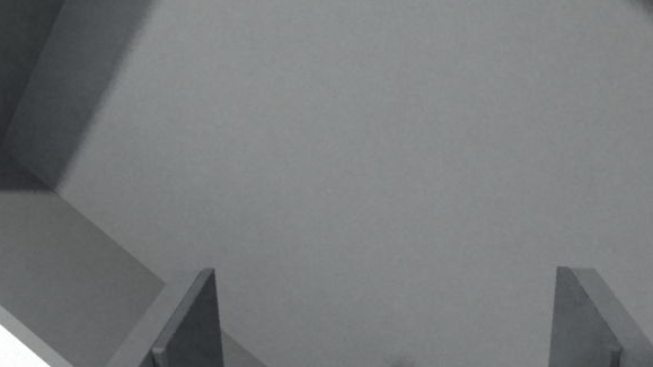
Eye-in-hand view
[request] What's the lateral misalignment of the spot at (361, 147) relative to the jaws in inches? Leave out the unit. Use signs: + is right.
[reply] -0.3
[request] Is the bin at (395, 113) on the gripper's line, within 2 inches?
[reply] yes
[request] Along the gripper's pointing direction, how far is the fingertip plane from the bin in inches? Leave out the unit.
[reply] 3.3
[request] Is the spot at (361, 147) still farther away than 6 inches along the line the tool tip is pointing?
[reply] no
